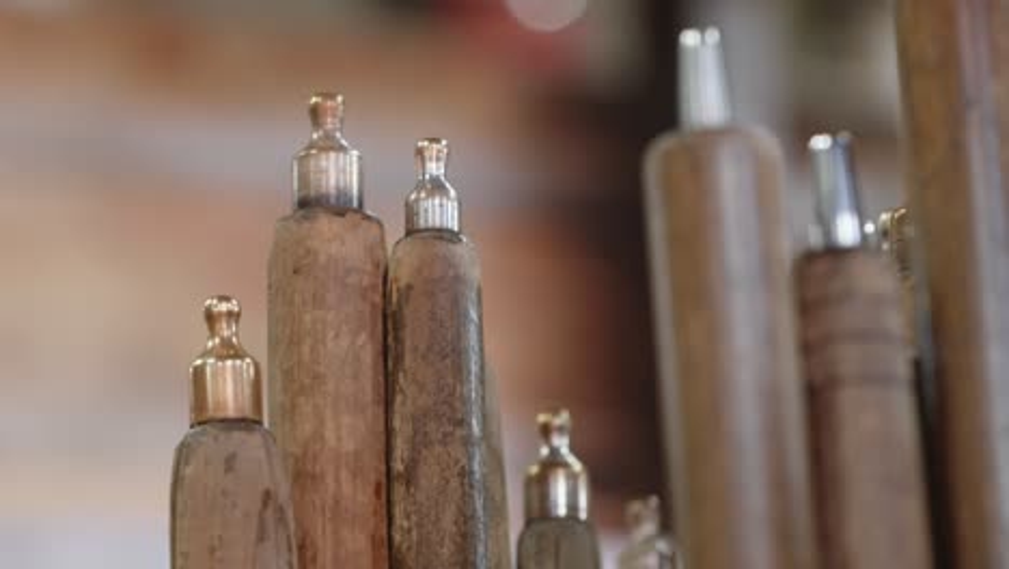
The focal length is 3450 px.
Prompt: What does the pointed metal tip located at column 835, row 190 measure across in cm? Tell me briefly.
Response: Just about 1.0 cm.

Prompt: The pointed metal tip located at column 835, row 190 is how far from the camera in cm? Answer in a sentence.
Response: Its depth is about 76.3 cm.

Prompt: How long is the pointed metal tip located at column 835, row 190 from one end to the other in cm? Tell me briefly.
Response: around 2.5 cm

